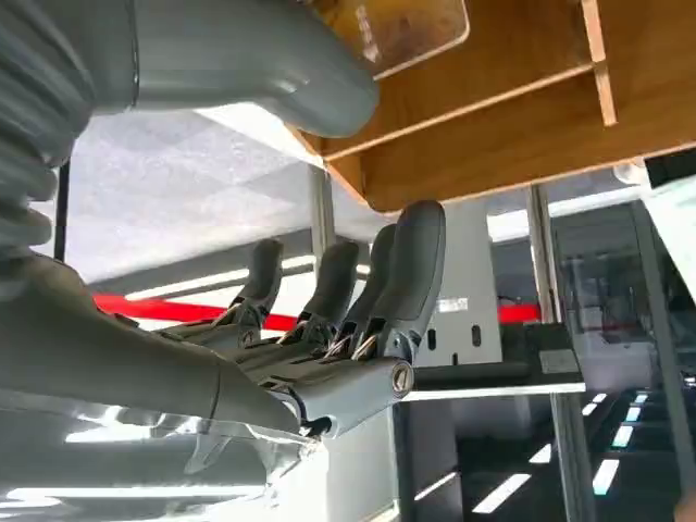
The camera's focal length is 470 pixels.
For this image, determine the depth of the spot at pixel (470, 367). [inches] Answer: 40.0 in
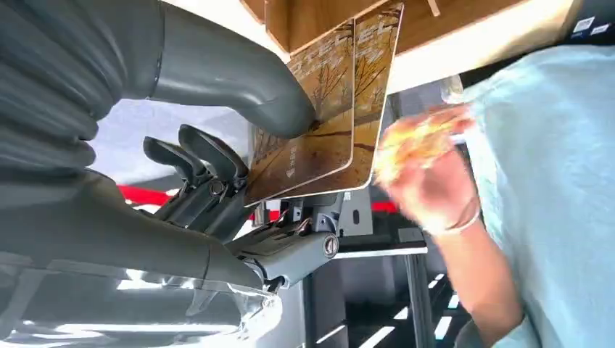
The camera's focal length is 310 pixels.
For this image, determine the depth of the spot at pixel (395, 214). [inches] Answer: 46.2 in
